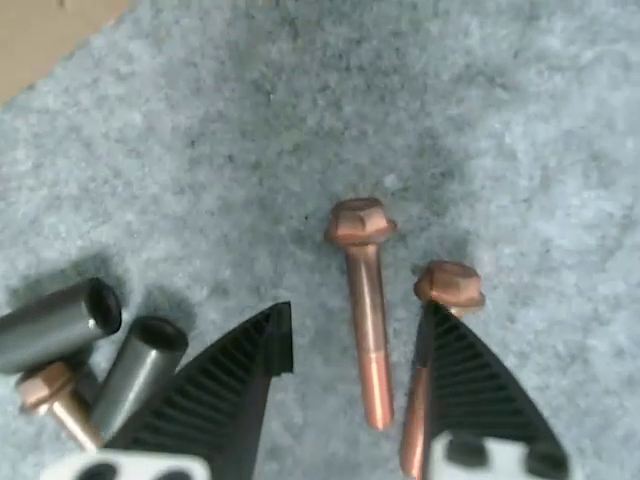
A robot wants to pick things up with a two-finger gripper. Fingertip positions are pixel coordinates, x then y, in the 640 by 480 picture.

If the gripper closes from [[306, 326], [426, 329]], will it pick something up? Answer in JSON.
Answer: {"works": true}

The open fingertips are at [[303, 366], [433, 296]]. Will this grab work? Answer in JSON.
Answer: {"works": false, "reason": "blocked"}

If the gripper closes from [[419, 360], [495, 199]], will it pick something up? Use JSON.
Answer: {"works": true}

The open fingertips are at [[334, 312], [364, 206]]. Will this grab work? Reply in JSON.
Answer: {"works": false, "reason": "misses"}

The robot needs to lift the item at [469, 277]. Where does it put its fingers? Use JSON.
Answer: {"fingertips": [[430, 329], [459, 224]]}

